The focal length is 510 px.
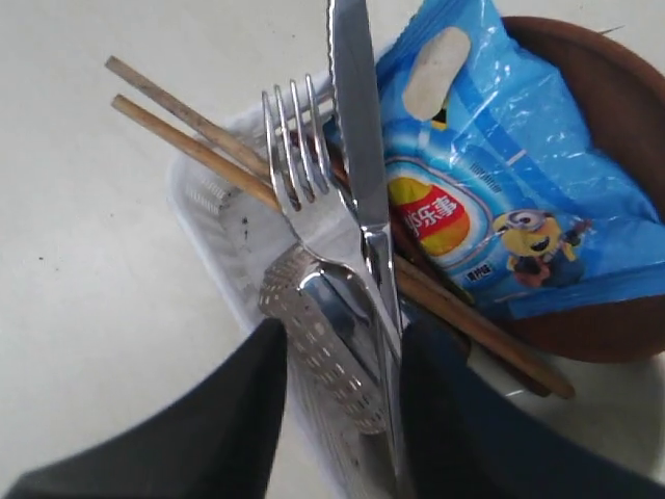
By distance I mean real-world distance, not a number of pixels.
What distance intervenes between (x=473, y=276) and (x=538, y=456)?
0.16 meters

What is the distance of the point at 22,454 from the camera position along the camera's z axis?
241 mm

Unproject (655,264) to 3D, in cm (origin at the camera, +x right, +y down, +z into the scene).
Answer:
(10.5, 1.1, 16.8)

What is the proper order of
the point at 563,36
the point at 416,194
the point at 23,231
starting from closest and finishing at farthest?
the point at 563,36, the point at 416,194, the point at 23,231

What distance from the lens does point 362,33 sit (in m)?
0.18

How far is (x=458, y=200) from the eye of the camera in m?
0.20

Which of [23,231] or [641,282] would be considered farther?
[23,231]

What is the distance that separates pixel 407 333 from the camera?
0.363 ft

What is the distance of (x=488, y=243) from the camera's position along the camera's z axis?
203mm

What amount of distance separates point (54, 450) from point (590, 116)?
0.27 m

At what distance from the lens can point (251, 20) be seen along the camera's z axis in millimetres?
270

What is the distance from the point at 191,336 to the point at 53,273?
0.235 ft

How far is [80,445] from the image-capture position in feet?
0.81

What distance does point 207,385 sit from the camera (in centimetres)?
8.5

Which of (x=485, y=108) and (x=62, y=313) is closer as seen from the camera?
(x=485, y=108)

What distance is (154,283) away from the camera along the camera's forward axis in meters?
0.25

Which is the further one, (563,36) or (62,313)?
(62,313)

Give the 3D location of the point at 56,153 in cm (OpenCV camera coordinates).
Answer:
(-13.3, -3.7, 25.1)

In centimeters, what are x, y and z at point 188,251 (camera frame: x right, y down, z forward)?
(-7.2, 1.1, 25.7)

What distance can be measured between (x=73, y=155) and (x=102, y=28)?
66 millimetres

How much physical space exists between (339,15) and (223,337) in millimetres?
162

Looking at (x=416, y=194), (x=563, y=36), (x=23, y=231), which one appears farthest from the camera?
(x=23, y=231)
